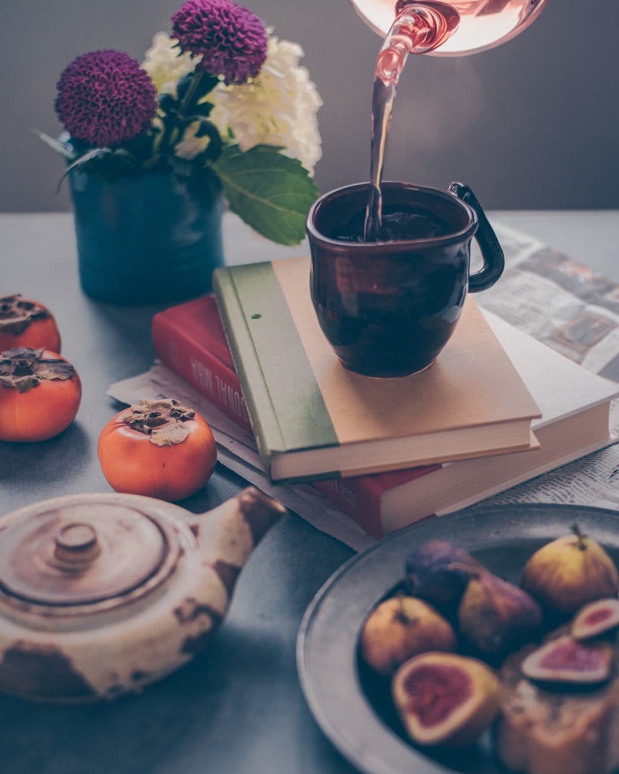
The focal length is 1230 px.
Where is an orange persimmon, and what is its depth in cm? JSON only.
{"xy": [157, 449], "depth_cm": 65.6}
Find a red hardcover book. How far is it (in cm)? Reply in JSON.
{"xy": [200, 353], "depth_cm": 75.5}
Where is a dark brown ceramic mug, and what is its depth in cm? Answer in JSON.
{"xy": [397, 274], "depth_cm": 62.0}
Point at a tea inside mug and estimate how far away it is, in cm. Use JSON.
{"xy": [393, 226], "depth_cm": 67.1}
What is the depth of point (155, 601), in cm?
54.8
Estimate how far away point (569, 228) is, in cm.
103.1
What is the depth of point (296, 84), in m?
0.828
